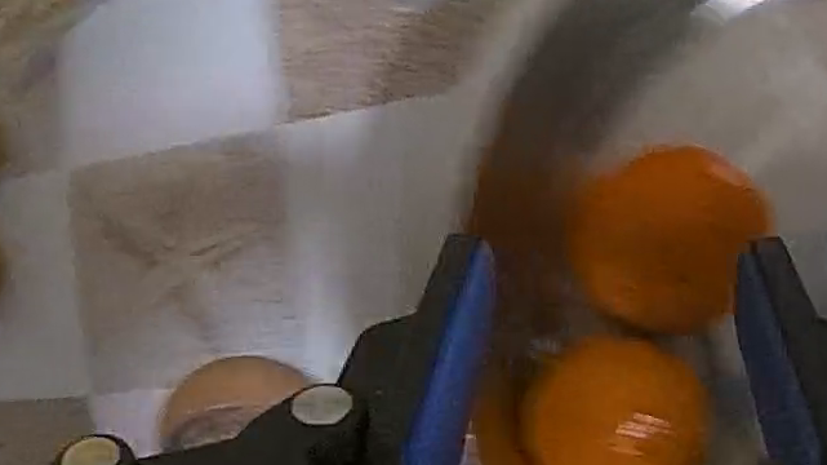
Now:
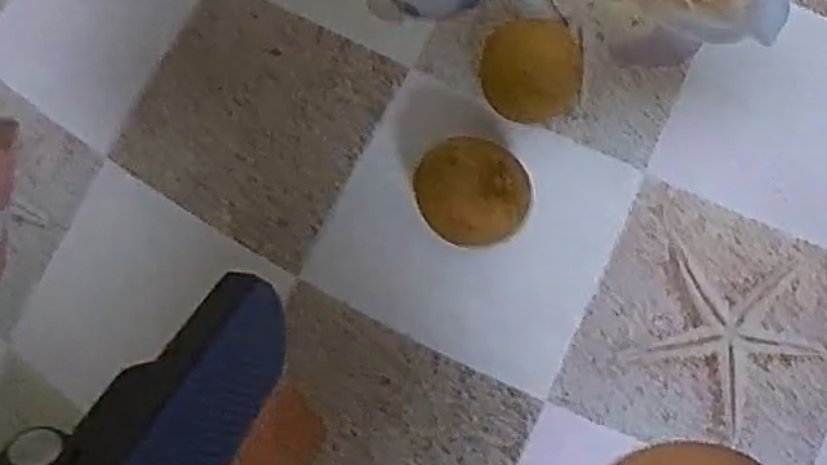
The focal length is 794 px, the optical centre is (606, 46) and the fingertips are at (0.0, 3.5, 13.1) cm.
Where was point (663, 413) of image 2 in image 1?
[168, 356]
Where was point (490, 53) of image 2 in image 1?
out of view
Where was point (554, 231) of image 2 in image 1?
[30, 257]
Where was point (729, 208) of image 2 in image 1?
[131, 155]
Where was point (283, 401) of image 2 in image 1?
out of view
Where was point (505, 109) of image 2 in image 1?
out of view
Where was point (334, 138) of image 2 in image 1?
out of view
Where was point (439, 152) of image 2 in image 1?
out of view
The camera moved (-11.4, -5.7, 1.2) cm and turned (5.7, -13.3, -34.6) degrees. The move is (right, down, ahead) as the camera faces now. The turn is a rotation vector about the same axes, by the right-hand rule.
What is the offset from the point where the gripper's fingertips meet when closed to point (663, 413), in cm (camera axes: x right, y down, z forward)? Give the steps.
In image 1: (168, 356)
Lens distortion: too large to triangulate
Depth: about 17.2 cm
Right of the camera: about 1.4 cm
Down from the camera: about 8.6 cm
From the fingertips = (right, down, depth) - fingertips = (1.4, 8.6, 17.2) - (0.0, 3.5, 13.1) = (1.4, 5.1, 4.1) cm
If I closed now, would that point be between the fingertips? no
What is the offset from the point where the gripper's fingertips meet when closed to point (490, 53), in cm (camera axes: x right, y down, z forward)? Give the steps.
In image 1: out of view, so can't triangulate
Depth: about 18.8 cm
Right of the camera = (x - centre x) * depth / focal length = (490 - 606) * 18.8 / 794 = -2.7 cm
Down from the camera = (y - centre y) * depth / focal length = (53 - 46) * 18.8 / 794 = 0.2 cm
From the fingertips = (right, down, depth) - fingertips = (-2.7, 0.2, 18.8) - (0.0, 3.5, 13.1) = (-2.7, -3.3, 5.7) cm
If I closed now, would that point be between the fingertips? no
